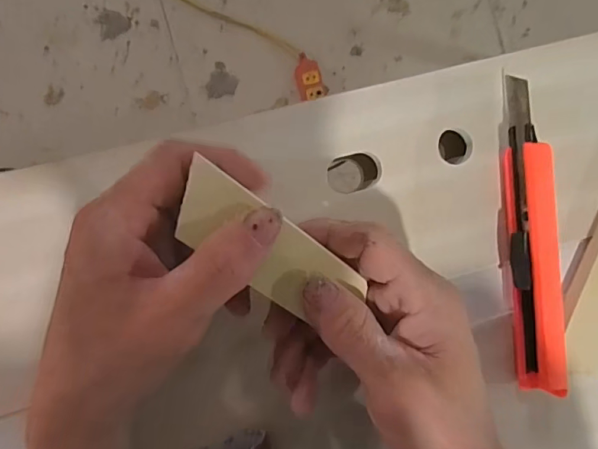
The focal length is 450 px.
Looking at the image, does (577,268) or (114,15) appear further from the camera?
(114,15)

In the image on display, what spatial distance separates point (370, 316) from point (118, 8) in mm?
1082

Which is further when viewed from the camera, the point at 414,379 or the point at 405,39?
the point at 405,39

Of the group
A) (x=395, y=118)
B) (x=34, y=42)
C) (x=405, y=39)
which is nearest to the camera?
(x=395, y=118)

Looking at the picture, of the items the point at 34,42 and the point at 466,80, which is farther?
the point at 34,42

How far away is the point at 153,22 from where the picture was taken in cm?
104.2

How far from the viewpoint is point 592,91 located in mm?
290

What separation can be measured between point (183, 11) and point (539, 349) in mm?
1057

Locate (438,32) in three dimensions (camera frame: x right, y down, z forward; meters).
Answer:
(0.350, -0.480, 1.157)

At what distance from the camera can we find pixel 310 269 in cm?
19.8

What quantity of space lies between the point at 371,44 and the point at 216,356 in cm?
105.0

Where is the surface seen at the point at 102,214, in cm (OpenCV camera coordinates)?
(-7.4, -0.4, 16.8)

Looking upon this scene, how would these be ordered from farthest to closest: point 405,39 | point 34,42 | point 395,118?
point 405,39, point 34,42, point 395,118

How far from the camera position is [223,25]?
3.500ft

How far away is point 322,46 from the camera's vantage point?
1.115 metres

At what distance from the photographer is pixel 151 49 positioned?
41.10 inches

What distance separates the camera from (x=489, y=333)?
277mm

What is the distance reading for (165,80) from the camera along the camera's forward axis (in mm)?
1048

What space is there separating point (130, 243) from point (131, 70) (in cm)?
99.6

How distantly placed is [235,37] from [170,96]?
8.23 inches

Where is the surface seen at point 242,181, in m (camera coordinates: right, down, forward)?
(-0.024, -0.018, 0.191)

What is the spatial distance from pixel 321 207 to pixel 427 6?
3.551ft

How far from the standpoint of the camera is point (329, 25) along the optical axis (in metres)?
1.109
